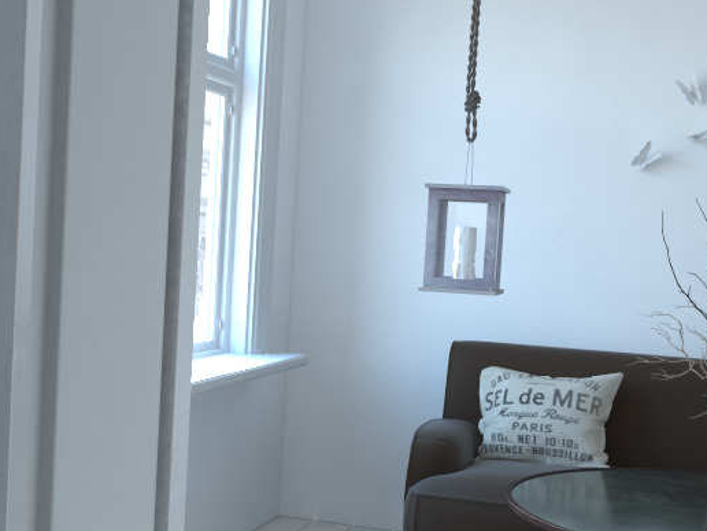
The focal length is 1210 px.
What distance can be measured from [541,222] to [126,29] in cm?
389

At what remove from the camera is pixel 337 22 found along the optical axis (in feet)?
16.8

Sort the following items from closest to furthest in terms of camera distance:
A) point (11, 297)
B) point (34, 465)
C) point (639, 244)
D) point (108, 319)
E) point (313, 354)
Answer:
point (11, 297)
point (34, 465)
point (108, 319)
point (639, 244)
point (313, 354)

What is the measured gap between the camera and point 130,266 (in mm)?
1168

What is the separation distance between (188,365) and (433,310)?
3.75 metres

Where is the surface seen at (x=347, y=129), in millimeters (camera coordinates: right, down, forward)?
(-28, -566, 5121)

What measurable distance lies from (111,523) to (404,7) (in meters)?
4.13

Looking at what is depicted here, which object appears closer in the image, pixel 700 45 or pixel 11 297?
pixel 11 297

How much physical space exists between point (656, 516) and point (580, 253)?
1.66 metres

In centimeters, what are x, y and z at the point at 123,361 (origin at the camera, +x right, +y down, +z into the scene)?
(-22, 9, 116)

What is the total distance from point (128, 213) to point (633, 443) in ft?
12.0

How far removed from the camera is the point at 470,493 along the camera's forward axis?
13.2 ft

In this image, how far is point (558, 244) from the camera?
4887mm

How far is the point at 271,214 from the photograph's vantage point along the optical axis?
4.72 metres

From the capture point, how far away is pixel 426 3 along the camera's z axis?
5.03 m

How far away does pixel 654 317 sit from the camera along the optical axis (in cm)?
479

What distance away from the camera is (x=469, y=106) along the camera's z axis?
3.69 metres

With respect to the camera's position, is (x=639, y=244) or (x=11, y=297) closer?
(x=11, y=297)

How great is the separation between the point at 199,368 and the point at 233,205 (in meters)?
0.80

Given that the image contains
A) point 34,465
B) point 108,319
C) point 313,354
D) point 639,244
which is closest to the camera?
point 34,465

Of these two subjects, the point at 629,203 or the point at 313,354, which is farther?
the point at 313,354

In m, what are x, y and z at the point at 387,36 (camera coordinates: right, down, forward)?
(0.13, -0.94, 5.07)

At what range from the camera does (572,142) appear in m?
4.87
